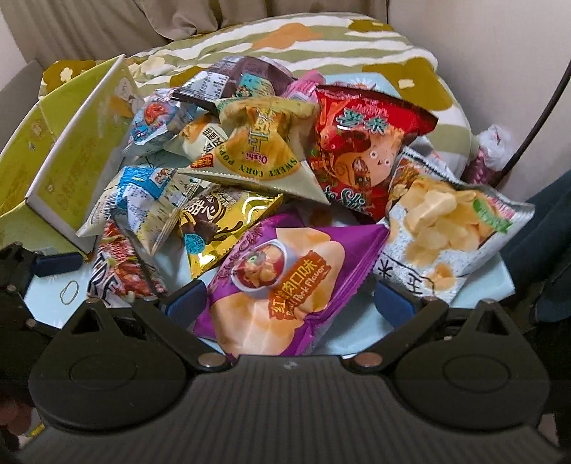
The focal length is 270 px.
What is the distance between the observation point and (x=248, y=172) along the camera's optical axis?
0.688 feet

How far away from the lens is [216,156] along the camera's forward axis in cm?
20.7

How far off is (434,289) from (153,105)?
13.51 inches

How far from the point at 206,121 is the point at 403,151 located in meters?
0.204

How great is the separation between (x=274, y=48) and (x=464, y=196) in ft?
3.012

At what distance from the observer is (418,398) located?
41 millimetres

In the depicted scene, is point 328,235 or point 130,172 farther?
point 130,172

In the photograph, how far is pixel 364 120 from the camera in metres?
0.212

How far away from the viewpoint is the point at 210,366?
5.5 centimetres

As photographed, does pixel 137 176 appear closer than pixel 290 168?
No

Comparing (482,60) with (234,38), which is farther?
(234,38)

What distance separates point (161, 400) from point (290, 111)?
0.722ft

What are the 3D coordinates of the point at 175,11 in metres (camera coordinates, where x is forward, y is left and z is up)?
(0.952, 0.590, 1.079)

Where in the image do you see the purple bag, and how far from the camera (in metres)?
(286, 275), 0.160 metres

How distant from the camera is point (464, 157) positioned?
552 mm

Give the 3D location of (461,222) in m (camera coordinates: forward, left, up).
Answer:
(0.135, -0.103, -0.001)

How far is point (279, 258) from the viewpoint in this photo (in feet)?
0.539

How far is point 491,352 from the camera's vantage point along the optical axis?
0.047 metres
